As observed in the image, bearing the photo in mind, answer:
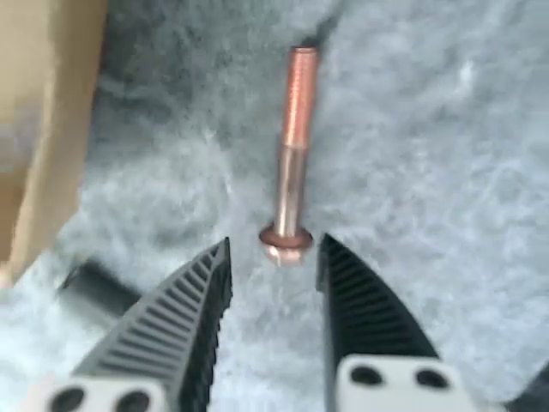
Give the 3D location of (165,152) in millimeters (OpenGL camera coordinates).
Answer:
(-35, 18, -135)

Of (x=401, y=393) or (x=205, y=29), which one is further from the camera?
(x=205, y=29)

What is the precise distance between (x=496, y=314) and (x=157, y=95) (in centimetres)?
18.5

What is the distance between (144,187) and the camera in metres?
0.143

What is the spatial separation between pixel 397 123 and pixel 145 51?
0.086 metres

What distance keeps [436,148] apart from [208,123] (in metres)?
0.082

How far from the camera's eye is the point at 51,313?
0.569 feet

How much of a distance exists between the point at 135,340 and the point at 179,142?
0.226 feet

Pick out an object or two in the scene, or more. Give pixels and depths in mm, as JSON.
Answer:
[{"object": "bolt", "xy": [292, 154], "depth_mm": 132}]

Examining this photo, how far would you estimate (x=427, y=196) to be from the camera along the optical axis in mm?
151

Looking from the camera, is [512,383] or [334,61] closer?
[334,61]

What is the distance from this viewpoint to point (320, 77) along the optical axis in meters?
0.124

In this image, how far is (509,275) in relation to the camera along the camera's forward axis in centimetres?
17.8

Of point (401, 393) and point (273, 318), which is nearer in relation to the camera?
point (401, 393)

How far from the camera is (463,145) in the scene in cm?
14.1

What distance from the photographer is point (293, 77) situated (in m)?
0.121

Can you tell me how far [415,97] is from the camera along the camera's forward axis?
0.131 metres

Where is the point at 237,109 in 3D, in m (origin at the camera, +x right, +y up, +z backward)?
(-0.010, 0.032, -0.128)
